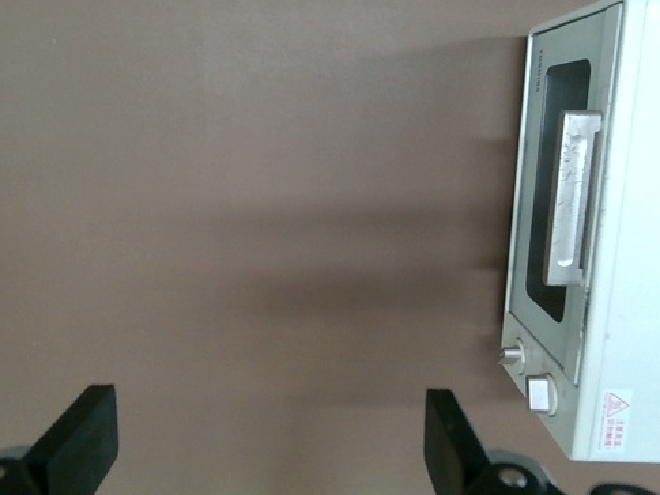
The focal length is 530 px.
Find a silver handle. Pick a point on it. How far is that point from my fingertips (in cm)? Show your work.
Where the fingertips would meet: at (280, 389), depth ≈ 15.5 cm
Silver handle: at (577, 125), depth ≈ 38.0 cm
Forward = object depth - fingertip depth = 38.0 - 15.5 = 22.5 cm
Right of the fingertips ≈ 20.2 cm
Down from the fingertips ≈ -11.4 cm
Total distance = √(forward² + right² + down²) = √(22.5² + 20.2² + (-11.4)²) = 32.3 cm
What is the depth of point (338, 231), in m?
0.592
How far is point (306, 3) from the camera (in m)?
0.549
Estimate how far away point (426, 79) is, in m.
0.561
